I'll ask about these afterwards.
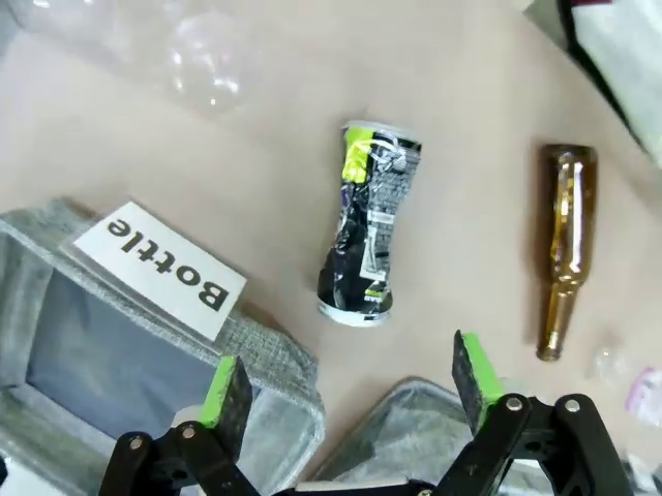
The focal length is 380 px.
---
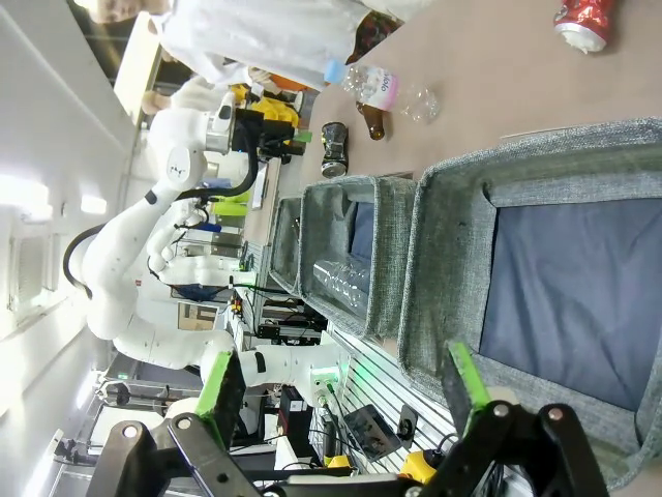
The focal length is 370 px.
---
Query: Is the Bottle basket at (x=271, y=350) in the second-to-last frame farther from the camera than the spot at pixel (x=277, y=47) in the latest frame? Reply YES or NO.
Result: NO
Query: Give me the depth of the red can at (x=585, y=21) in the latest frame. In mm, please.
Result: around 225mm
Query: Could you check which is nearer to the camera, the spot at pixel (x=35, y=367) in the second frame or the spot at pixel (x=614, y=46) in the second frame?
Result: the spot at pixel (x=614, y=46) in the second frame
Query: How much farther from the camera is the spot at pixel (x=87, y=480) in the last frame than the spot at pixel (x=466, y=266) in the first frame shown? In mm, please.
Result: 2166mm
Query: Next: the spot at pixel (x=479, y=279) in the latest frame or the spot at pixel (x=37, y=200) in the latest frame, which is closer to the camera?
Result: the spot at pixel (x=479, y=279) in the latest frame
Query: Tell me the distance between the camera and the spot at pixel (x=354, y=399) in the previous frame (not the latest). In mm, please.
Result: around 320mm
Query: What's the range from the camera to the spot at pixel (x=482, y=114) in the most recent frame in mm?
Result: around 419mm
